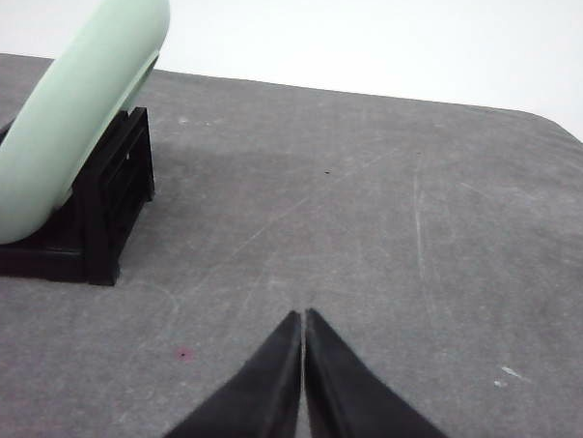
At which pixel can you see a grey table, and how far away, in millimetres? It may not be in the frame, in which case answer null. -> <370, 202>, 407 mm
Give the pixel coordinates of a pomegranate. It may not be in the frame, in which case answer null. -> null
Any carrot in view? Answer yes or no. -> no
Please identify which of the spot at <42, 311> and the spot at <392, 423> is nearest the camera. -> the spot at <392, 423>
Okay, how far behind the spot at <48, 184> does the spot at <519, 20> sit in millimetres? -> 396 mm
